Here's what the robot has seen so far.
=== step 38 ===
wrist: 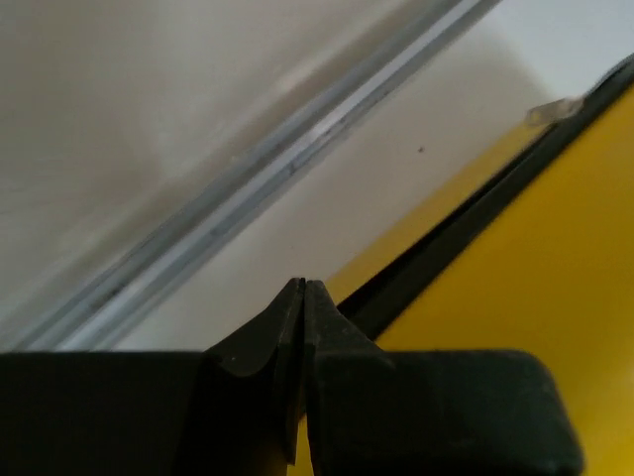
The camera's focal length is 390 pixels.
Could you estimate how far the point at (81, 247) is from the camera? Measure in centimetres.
roughly 28.5 centimetres
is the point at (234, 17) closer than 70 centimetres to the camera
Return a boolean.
true
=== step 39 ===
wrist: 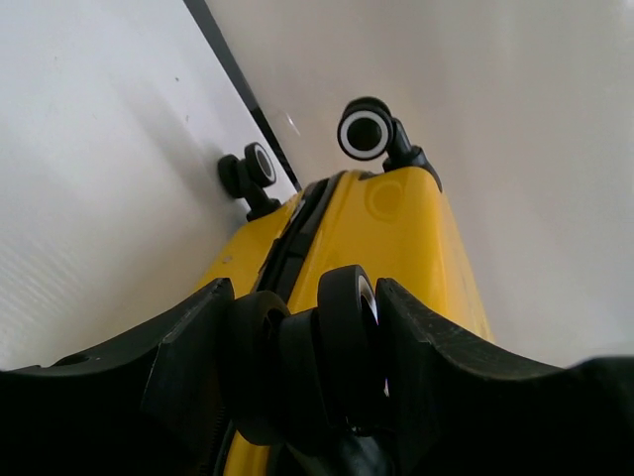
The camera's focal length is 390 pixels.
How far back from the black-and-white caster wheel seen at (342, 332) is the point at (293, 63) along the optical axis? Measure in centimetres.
roughly 42.1 centimetres
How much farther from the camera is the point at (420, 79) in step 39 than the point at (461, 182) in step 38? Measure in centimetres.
23.0 centimetres
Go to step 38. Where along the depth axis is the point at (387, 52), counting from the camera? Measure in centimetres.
roughly 29.6 centimetres
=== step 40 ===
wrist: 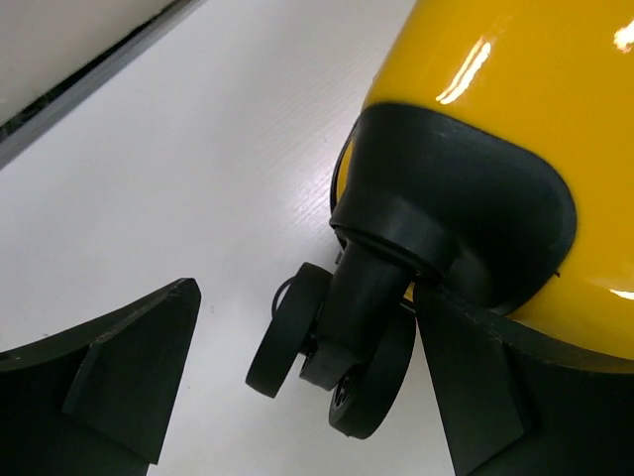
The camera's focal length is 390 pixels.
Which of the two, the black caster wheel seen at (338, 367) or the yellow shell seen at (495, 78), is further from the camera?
the black caster wheel
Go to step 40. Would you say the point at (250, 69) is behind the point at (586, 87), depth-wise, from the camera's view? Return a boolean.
true
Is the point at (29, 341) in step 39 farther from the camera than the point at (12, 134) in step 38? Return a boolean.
false
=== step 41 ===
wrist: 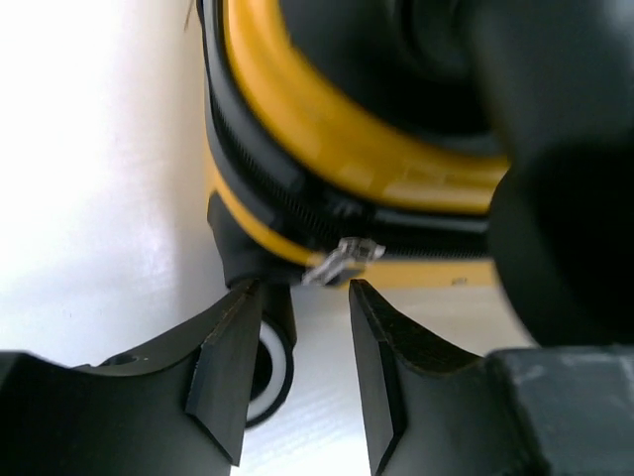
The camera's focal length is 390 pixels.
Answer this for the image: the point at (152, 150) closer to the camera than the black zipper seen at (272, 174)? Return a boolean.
false
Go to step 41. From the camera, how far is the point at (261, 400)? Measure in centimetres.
roughly 15.6 centimetres
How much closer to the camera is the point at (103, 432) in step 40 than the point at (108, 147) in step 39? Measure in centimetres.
22.3 centimetres
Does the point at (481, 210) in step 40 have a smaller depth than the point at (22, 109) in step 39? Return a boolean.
true
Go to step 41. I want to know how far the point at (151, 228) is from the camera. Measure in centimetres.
roughly 21.9 centimetres
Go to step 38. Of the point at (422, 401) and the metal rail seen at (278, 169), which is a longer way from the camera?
the metal rail seen at (278, 169)
